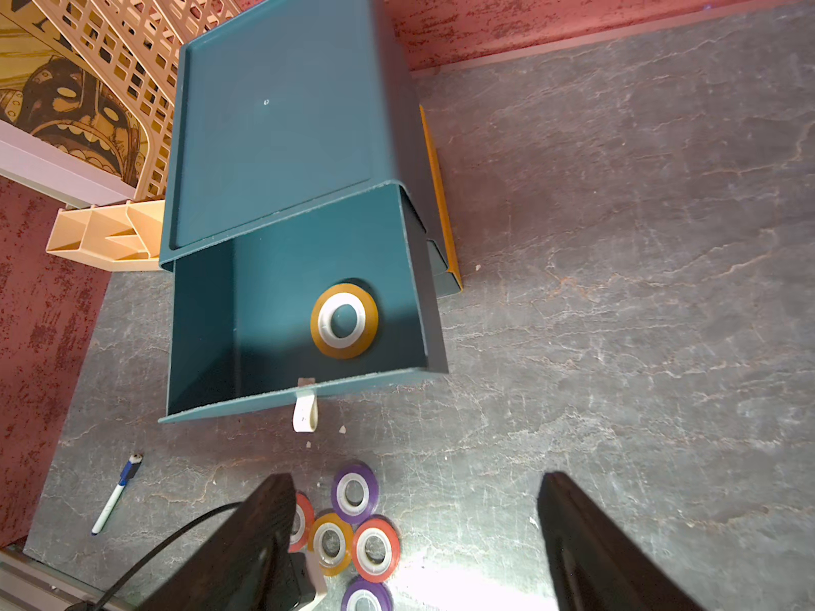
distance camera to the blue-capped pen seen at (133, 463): 19.0 inches.
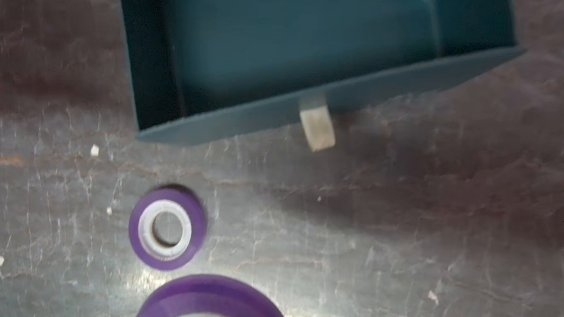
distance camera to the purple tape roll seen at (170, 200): 8.1 inches.
